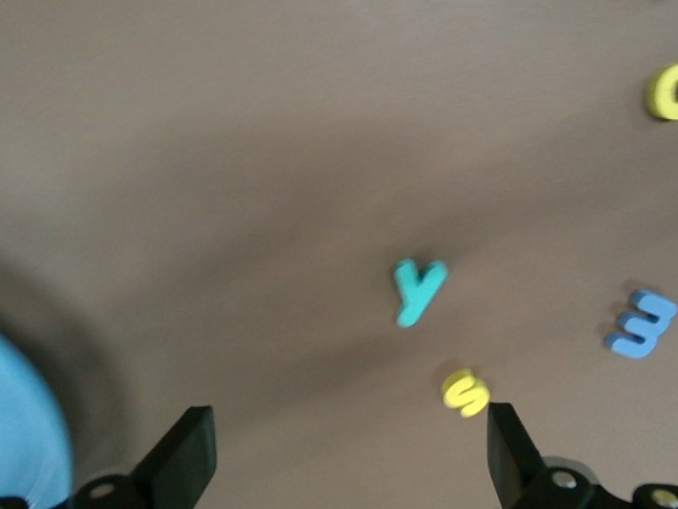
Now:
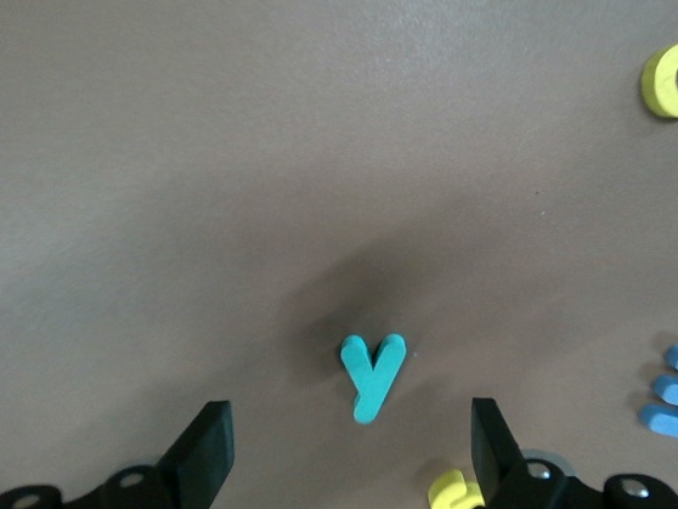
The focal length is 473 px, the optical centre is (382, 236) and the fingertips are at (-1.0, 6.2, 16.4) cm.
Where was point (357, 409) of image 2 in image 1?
[401, 316]
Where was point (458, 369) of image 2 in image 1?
[480, 292]
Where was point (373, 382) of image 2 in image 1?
[417, 296]
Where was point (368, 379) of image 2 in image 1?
[414, 293]
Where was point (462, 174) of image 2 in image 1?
[503, 144]
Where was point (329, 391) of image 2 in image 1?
[379, 300]
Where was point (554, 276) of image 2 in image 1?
[559, 229]
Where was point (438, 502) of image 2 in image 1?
[449, 391]
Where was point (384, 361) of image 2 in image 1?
[428, 280]
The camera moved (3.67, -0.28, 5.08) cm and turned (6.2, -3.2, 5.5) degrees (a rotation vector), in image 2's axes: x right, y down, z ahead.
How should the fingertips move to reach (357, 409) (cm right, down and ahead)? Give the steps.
Same point in image 1: (401, 316)
Lens distortion: small
Corrected for the turn = (401, 316) rotated by (-6.2, 3.2, -5.5) degrees = (439, 367)
Shift in x = 439 − 357 = 82 px
Pixels from centre = 439 − 382 = 57 px
Depth = (focal length × move right − pixels from centre × move ahead) / shift = (473 × 3.67 − 57 × 5.08) / 82 = (1735.91 − 289.56) / 82 = 1446.35 / 82 = 17.6 cm
Right of the camera = (x − centre x) × depth / focal length = (357 − 382) × 17.6 / 473 = -0.9 cm
Down from the camera = (y − centre y) × depth / focal length = (409 − 236) × 17.6 / 473 = 6.4 cm
From the fingertips = (right, down, depth) − fingertips = (-0.9, 6.4, 17.6) − (-1.0, 6.2, 16.4) = (0.1, 0.2, 1.2) cm
Between the fingers? maybe
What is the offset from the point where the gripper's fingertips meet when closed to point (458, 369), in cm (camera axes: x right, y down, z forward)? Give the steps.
Same point in image 1: (480, 292)
Lens distortion: small
Corrected for the turn = (480, 292) rotated by (-6.2, 3.2, -5.5) degrees = (518, 335)
Shift in x = 518 − 458 = 60 px
Pixels from centre = 518 − 382 = 136 px
Depth = (focal length × move right − pixels from centre × move ahead) / shift = (473 × 3.67 − 136 × 5.08) / 60 = (1735.91 − 690.88) / 60 = 1045.03 / 60 = 17.4 cm
Right of the camera = (x − centre x) × depth / focal length = (458 − 382) × 17.4 / 473 = 2.8 cm
Down from the camera = (y − centre y) × depth / focal length = (369 − 236) × 17.4 / 473 = 4.9 cm
From the fingertips = (right, down, depth) − fingertips = (2.8, 4.9, 17.4) − (-1.0, 6.2, 16.4) = (3.8, -1.3, 1.0) cm
Between the fingers? maybe
